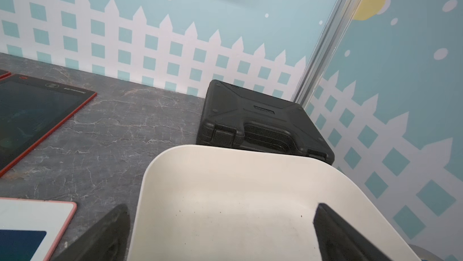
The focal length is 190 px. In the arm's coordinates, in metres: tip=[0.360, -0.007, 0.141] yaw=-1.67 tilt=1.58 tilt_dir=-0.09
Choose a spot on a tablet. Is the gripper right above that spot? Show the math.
Tablet: at (8, 114)
Going straight down, the gripper lands: below the picture
Error right in the picture ≈ -0.294 m
Error up in the picture ≈ 0.181 m
Picture right, in the arm's axes = (cos(yaw), sin(yaw)) = (cos(-1.67), sin(-1.67)) = (-0.099, -0.995)
Picture up, in the arm's axes = (-sin(yaw), cos(yaw)) = (0.995, -0.099)
Move = error right × picture right + error up × picture up = -0.294 × (-0.099, -0.995) + 0.181 × (0.995, -0.099) = (0.209, 0.275) m
Goal = tip + move = (0.360, -0.007) + (0.209, 0.275) = (0.569, 0.268) m
Length of the move = √(0.209² + 0.275²) = 0.345 m
Lined up (within 0.02 m)? 0.345 ≥ 0.02, so no
